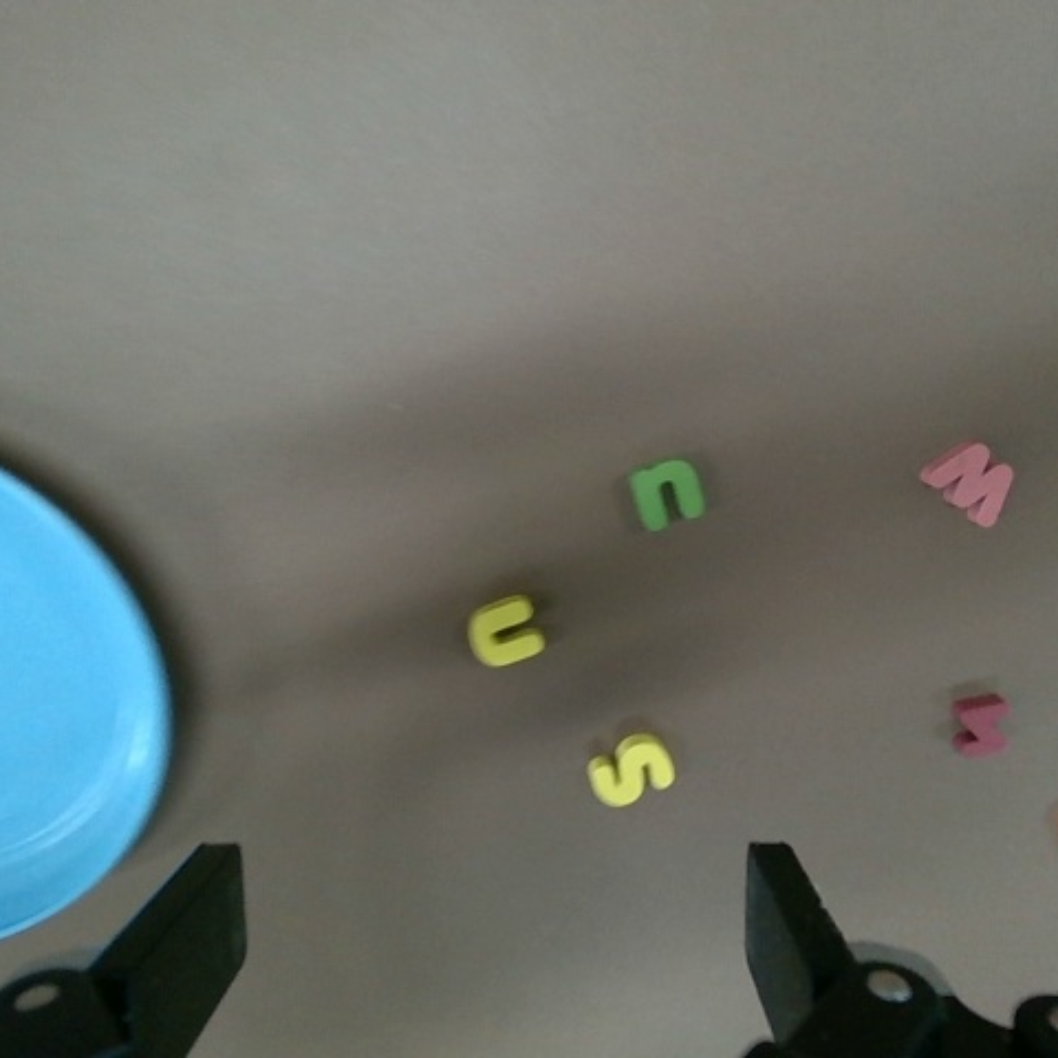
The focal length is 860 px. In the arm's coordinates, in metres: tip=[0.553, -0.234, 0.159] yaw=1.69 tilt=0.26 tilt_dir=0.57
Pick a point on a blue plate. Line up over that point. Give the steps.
Blue plate: pixel (3, 682)
Going straight down, the gripper lands at: (470, 570)
Offset right in the picture ≈ -0.166 m
Offset up in the picture ≈ -0.027 m
Picture right, in the arm's axes = (cos(yaw), sin(yaw)) = (cos(1.69), sin(1.69)) = (-0.119, 0.993)
Picture up, in the arm's axes = (-sin(yaw), cos(yaw)) = (-0.993, -0.119)
Move = offset right × picture right + offset up × picture up = -0.166 × (-0.119, 0.993) + (-0.027) × (-0.993, -0.119) = (0.047, -0.162) m
Goal = tip + move = (0.553, -0.234) + (0.047, -0.162) = (0.600, -0.396) m
Length of the move = √(0.047² + (-0.162)²) = 0.169 m
Already lined up (within 0.02 m)? 0.169 ≥ 0.02, so no
